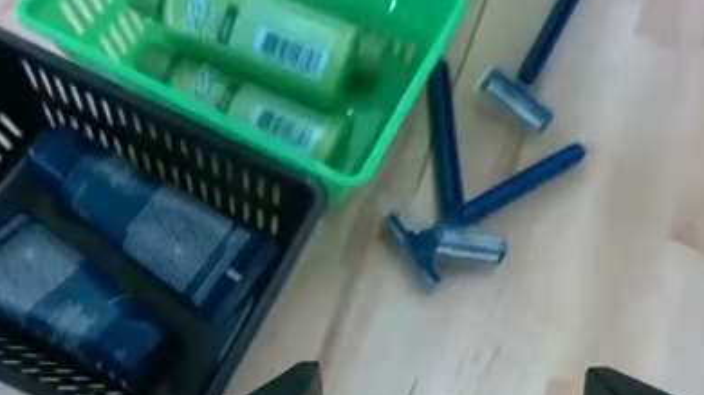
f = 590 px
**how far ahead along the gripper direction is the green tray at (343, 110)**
0.188 metres

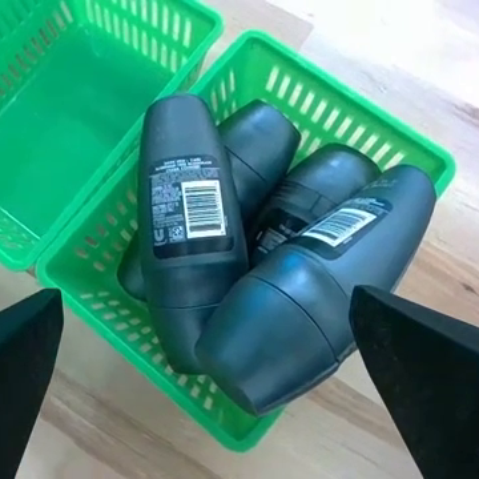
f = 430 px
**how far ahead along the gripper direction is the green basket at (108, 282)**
0.104 metres

